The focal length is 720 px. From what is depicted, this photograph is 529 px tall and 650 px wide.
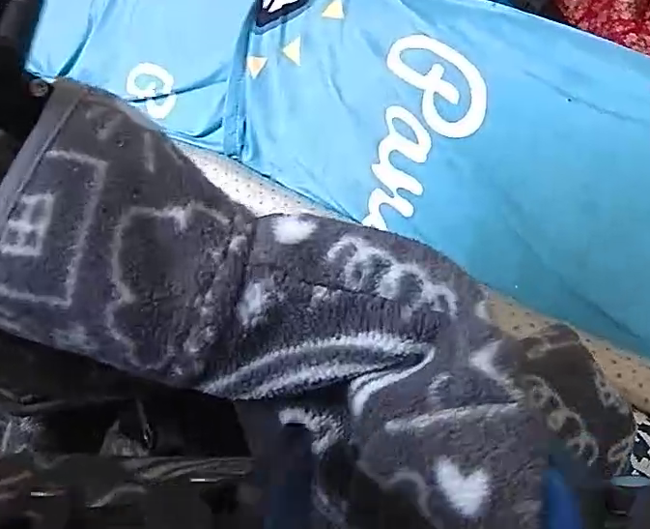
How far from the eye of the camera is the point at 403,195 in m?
0.476

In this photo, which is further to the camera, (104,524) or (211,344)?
(211,344)

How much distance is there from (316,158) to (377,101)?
0.063 metres

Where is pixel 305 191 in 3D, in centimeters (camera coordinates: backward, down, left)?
(-52.3, -5.2, 1.4)

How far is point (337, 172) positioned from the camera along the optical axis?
1.666 feet

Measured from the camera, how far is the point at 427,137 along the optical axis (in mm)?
465

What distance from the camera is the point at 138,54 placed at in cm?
65.1

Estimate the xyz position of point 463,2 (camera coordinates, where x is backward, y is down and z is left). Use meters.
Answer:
(-0.477, -0.185, -0.094)

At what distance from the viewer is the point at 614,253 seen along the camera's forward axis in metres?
0.391

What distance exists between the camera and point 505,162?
43.1cm

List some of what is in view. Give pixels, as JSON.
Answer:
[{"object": "dark patterned fleece garment", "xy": [236, 300]}]

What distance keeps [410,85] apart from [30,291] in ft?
1.162

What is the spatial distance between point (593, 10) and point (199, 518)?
149.0 cm

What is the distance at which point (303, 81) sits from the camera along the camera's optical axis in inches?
20.64

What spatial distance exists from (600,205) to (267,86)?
0.893 ft

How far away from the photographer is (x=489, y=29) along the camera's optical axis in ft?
1.468
